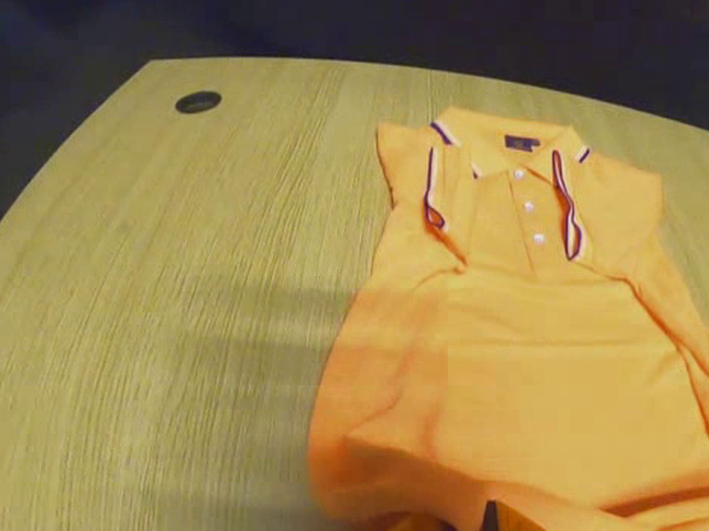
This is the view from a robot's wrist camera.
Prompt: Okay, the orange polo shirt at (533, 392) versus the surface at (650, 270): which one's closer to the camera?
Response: the orange polo shirt at (533, 392)

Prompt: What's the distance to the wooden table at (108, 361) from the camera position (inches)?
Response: 12.3 inches

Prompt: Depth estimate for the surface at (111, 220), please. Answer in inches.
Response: 16.3 inches

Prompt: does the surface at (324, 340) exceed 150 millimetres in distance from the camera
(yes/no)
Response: yes

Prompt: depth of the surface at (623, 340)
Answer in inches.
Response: 13.0 inches

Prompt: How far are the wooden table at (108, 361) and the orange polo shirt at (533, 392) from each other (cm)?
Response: 30.1 centimetres

